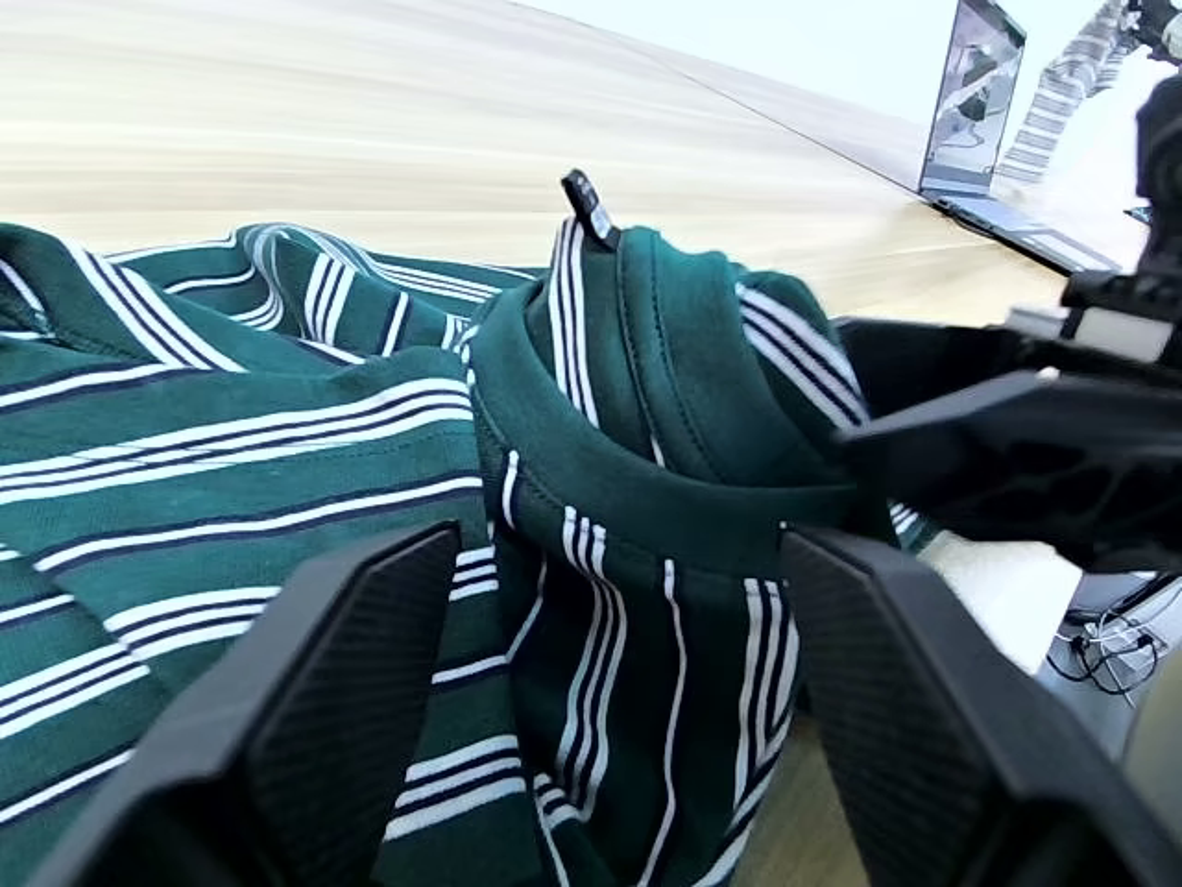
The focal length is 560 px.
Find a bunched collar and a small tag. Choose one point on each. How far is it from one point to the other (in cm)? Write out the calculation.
Bunched collar: at (628, 481), depth ≈ 11.5 cm
Small tag: at (586, 206), depth ≈ 12.3 cm
Offset across the image ≈ 6.1 cm
Depth offset = 12.3 - 11.5 = 0.8 cm
Distance = √(offset across the image² + depth offset²) = √(6.1² + 0.8²) = 6.2 cm
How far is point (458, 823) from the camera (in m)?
0.10
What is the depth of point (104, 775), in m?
0.09
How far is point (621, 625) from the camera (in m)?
0.12
